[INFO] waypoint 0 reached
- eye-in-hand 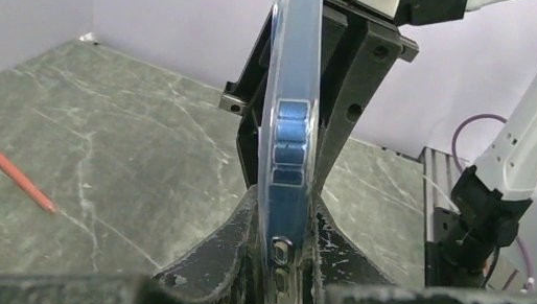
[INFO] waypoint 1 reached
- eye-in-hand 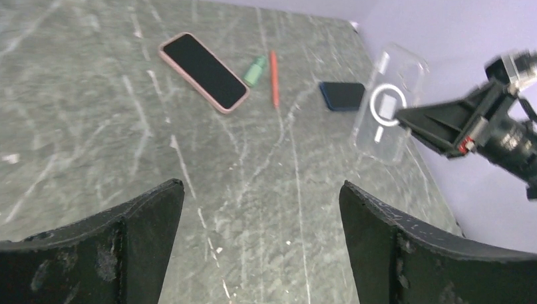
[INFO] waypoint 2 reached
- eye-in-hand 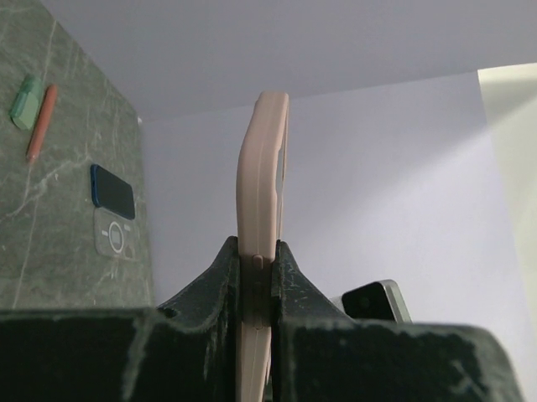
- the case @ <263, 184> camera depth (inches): 4.1
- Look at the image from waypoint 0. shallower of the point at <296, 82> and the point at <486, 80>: point at <296, 82>
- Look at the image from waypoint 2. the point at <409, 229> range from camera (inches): 34.0
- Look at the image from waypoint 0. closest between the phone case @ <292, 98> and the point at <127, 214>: phone case @ <292, 98>
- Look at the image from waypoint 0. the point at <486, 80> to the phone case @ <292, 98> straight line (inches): 30.8
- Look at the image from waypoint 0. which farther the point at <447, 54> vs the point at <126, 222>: point at <447, 54>
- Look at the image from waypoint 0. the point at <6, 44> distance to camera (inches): 29.0
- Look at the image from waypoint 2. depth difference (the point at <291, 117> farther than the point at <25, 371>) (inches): 35.2
